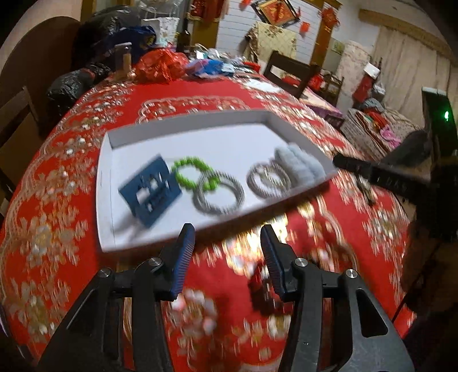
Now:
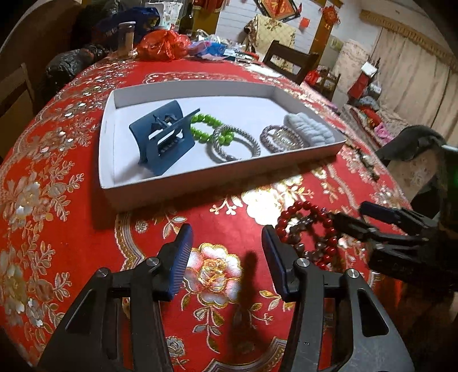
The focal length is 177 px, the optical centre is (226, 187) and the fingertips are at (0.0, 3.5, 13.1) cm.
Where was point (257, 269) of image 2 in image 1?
[230, 310]
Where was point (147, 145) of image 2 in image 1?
[135, 205]
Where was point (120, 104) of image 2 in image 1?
[116, 144]
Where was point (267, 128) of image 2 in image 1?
[254, 166]
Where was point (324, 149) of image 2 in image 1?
[311, 186]
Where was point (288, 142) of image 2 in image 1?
[276, 179]
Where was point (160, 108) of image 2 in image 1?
[146, 169]
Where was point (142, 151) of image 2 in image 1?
[132, 209]
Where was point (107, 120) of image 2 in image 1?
[102, 169]
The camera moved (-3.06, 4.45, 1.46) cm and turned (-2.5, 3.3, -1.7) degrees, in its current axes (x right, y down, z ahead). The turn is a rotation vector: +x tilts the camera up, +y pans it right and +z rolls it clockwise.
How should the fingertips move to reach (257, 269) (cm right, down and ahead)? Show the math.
In image 1: (230, 310)
Lens distortion: large, but it mostly cancels out here
Corrected for the turn = (230, 310) rotated by (2.5, -3.3, 1.7) degrees = (216, 299)
Disparity in x = 216 - 257 = -41 px
Pixels from centre = 216 - 226 = -10 px
Depth = (focal length · move right - pixels from centre · move ahead) / disparity = (177 · (-3.06) - (-10) · 1.46) / (-41) = (-541.62 - (-14.6)) / (-41) = -527.02 / (-41) = 12.9 cm
Right of the camera ≈ 2.5 cm
Down from the camera ≈ 6.5 cm
Offset = (right, down, depth) - fingertips = (2.5, 6.5, 12.9) - (0.0, 3.5, 13.1) = (2.5, 3.0, -0.2) cm
Between the fingers? no
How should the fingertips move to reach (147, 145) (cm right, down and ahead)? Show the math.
In image 1: (135, 205)
Lens distortion: too large to triangulate
Estimated depth ≈ 13.8 cm
Right of the camera ≈ -6.7 cm
Down from the camera ≈ -3.6 cm
Offset = (right, down, depth) - fingertips = (-6.7, -3.6, 13.8) - (0.0, 3.5, 13.1) = (-6.7, -7.1, 0.7) cm
Between the fingers? no
